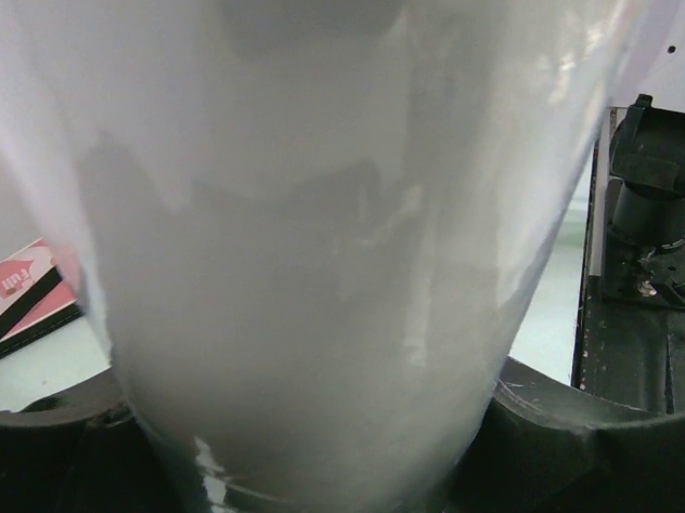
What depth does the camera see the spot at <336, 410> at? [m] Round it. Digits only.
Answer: 0.06
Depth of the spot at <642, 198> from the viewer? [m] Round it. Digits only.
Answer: 0.43
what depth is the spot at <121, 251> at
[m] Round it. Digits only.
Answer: 0.05
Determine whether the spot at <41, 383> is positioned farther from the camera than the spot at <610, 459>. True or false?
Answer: true
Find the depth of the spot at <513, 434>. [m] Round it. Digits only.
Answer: 0.07
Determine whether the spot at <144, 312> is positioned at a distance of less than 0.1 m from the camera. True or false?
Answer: true
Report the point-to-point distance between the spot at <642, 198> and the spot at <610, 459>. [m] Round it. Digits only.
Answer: 0.46
